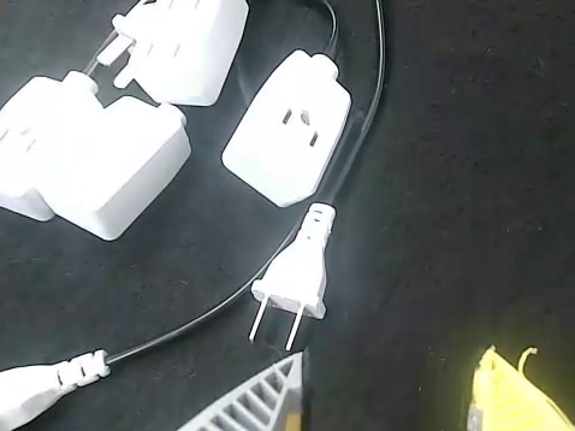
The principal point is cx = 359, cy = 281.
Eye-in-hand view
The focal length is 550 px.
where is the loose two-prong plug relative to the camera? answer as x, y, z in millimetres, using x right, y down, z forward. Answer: (-22, 0, 176)
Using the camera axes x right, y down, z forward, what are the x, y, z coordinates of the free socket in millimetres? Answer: (-24, -51, 184)
